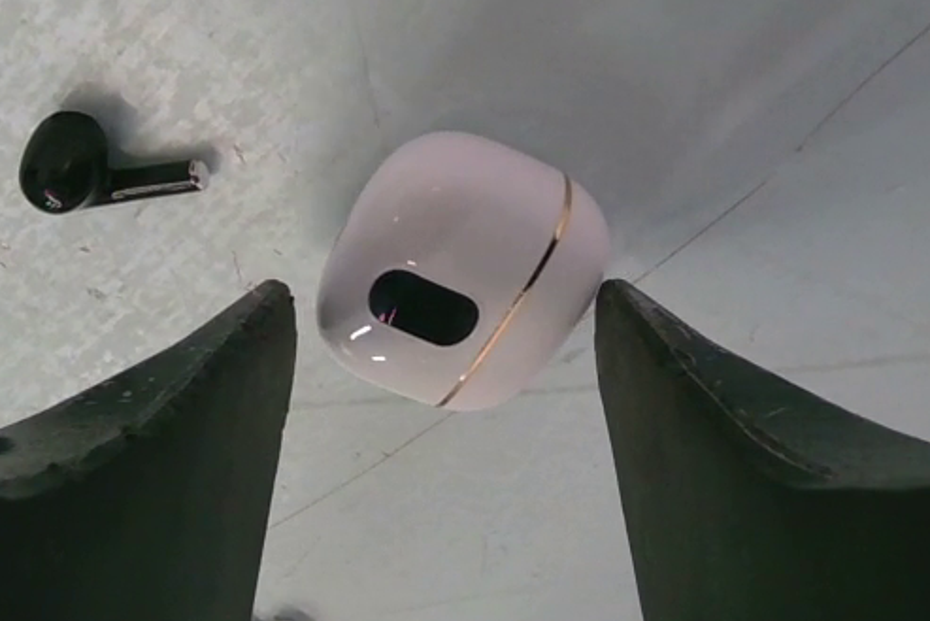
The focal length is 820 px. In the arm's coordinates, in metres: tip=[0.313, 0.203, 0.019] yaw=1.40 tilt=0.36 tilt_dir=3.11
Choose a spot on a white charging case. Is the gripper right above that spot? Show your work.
White charging case: at (461, 268)
Going straight down, the gripper lands at: (440, 295)
Offset right in the picture ≈ 0.004 m
Offset up in the picture ≈ 0.016 m
Picture right, in the arm's axes = (cos(yaw), sin(yaw)) = (cos(1.40), sin(1.40)) = (0.170, 0.985)
Picture up, in the arm's axes = (-sin(yaw), cos(yaw)) = (-0.985, 0.170)
Move = offset right · picture right + offset up · picture up = 0.004 · (0.170, 0.985) + 0.016 · (-0.985, 0.170) = (-0.015, 0.007) m
Goal = tip + move = (0.313, 0.203) + (-0.015, 0.007) = (0.298, 0.210) m
Length of the move = √((-0.015)² + 0.007²) = 0.017 m
Lined up (within 0.02 m)? 0.017 < 0.02, so yes
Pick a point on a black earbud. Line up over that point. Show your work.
Black earbud: at (102, 168)
Going straight down, the gripper lands at: (440, 295)
Offset right in the picture ≈ -0.061 m
Offset up in the picture ≈ 0.022 m
Picture right, in the arm's axes = (cos(yaw), sin(yaw)) = (cos(1.40), sin(1.40)) = (0.170, 0.985)
Picture up, in the arm's axes = (-sin(yaw), cos(yaw)) = (-0.985, 0.170)
Move = offset right · picture right + offset up · picture up = -0.061 · (0.170, 0.985) + 0.022 · (-0.985, 0.170) = (-0.032, -0.056) m
Goal = tip + move = (0.313, 0.203) + (-0.032, -0.056) = (0.281, 0.147) m
Length of the move = √((-0.032)² + (-0.056)²) = 0.064 m
Lined up already (within 0.02 m)? 0.064 ≥ 0.02, so no
